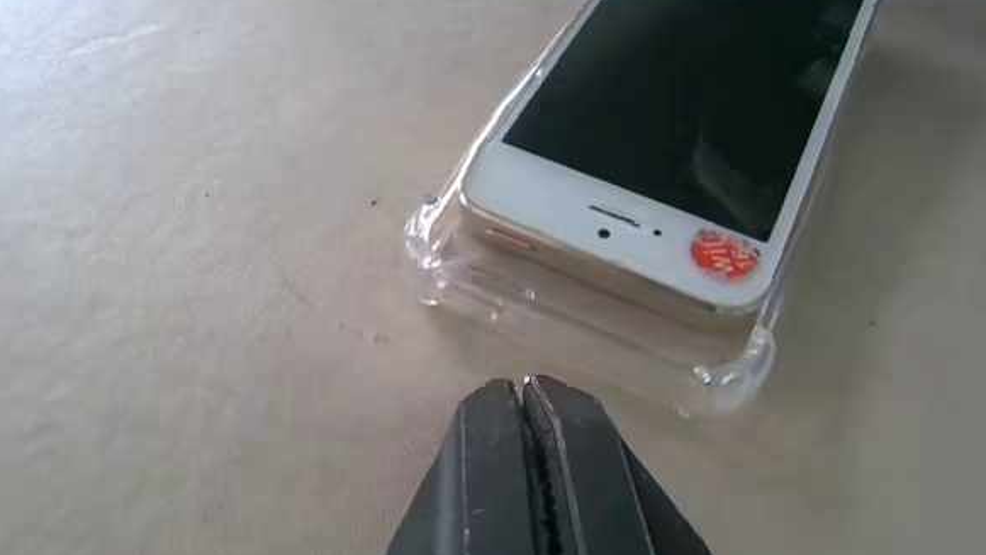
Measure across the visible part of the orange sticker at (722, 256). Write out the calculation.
True size ≈ 1.0 cm
Edge pixels: (691, 245), (753, 267)
Apparent size = √((753 − 691)² + (267 − 245)²) = 66 px
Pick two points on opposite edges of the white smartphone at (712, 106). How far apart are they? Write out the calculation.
True size ≈ 5.5 cm
Edge pixels: (554, 49), (823, 147)
Apparent size = √((823 − 554)² + (147 − 49)²) = 286 px
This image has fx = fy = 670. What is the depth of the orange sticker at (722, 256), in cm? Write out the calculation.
Distance = focal length × true size / apparent size = 670 × 1.0 / 66 = 10.2 cm
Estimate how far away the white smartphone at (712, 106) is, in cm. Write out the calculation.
Distance = focal length × true size / apparent size = 670 × 5.5 / 286 = 12.9 cm
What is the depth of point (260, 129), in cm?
13.6
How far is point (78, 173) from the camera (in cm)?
12.7
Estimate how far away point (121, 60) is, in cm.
14.7
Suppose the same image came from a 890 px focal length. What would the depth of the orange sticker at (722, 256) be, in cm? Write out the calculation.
Distance = focal length × true size / apparent size = 890 × 1.0 / 66 = 13.5 cm
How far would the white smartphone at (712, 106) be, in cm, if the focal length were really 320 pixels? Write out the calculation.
Distance = focal length × true size / apparent size = 320 × 5.5 / 286 = 6.2 cm
